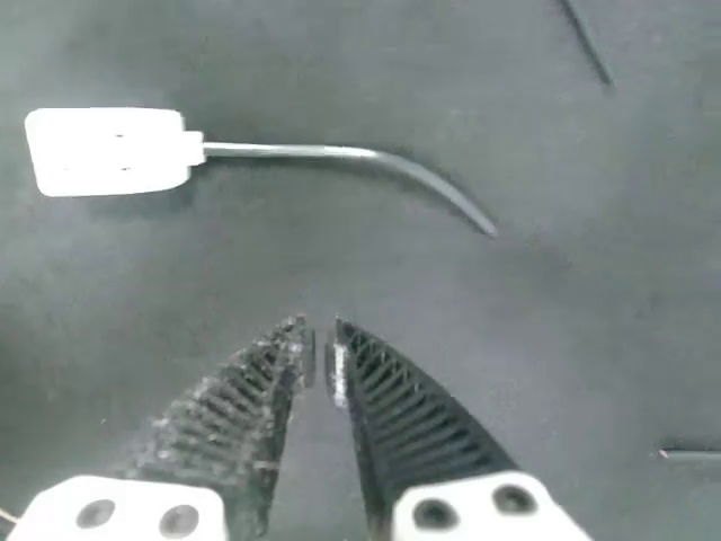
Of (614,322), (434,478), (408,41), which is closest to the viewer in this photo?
(434,478)

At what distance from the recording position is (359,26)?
19.4 cm

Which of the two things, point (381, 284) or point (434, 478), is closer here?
point (434, 478)

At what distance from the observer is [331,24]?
19.3 centimetres

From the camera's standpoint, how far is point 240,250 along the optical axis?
0.22 meters

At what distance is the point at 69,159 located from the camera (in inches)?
7.39

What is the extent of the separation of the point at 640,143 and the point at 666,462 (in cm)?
15.7

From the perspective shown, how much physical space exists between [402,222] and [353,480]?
12.9 centimetres

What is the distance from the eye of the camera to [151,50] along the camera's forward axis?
0.19 m

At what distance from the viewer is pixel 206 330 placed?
0.744 feet

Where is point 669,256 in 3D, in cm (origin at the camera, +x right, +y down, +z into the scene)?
(13.7, -0.3, 22.3)

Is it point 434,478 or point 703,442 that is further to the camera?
point 703,442

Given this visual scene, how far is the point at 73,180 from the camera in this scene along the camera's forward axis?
0.623 ft

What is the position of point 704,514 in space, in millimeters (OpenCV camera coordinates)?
(181, 129, 261)

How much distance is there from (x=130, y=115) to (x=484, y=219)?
0.14 meters

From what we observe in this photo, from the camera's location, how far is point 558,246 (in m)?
0.22

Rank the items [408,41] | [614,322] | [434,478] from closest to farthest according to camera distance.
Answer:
[434,478]
[408,41]
[614,322]

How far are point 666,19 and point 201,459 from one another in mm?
222

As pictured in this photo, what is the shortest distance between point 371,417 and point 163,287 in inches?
5.88

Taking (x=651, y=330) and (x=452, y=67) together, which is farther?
(x=651, y=330)

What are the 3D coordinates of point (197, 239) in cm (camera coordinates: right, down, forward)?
(-6.5, -1.0, 21.5)

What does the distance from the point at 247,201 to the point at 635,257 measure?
168 millimetres

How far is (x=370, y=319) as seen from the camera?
0.745ft
